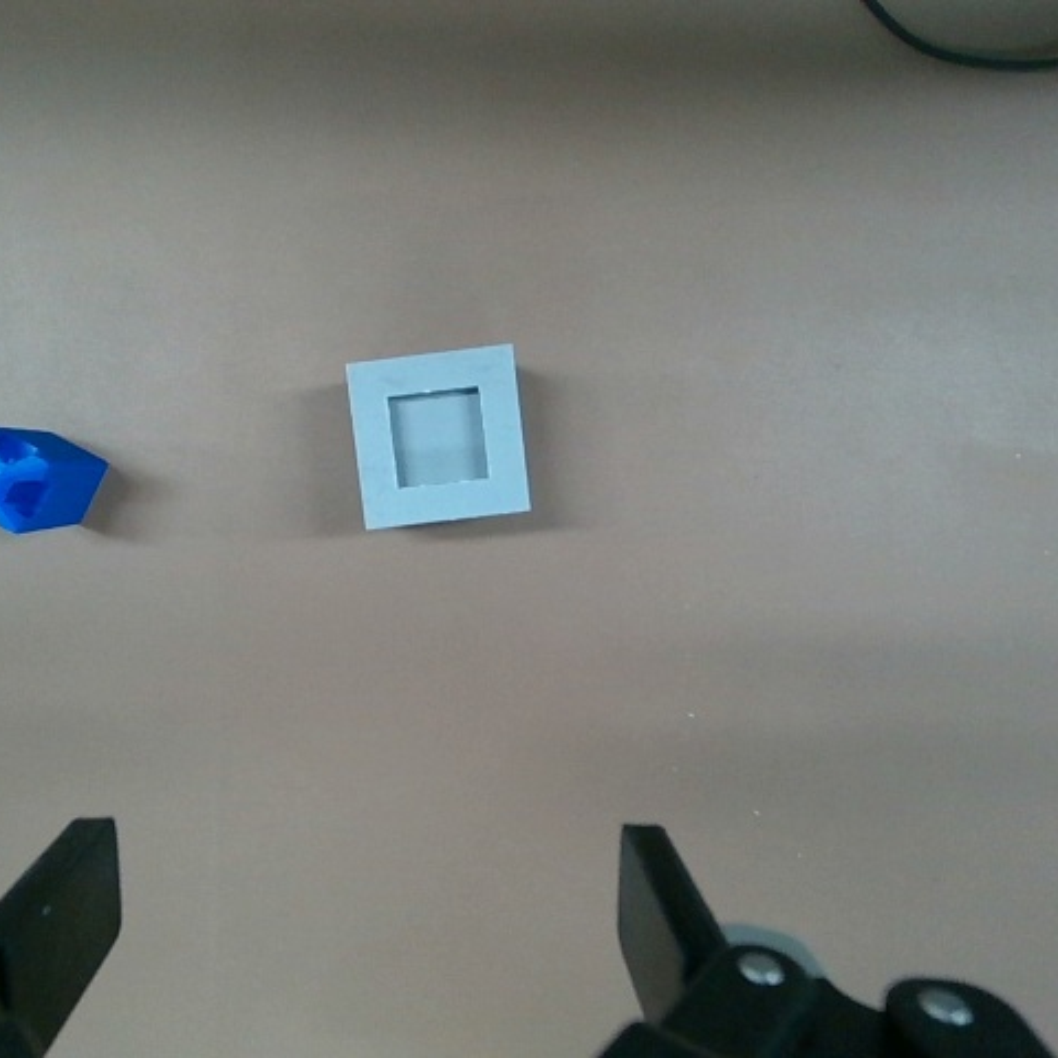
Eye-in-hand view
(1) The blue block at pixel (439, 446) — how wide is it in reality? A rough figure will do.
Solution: About 90 mm.
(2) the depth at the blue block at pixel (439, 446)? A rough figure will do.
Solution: About 471 mm.
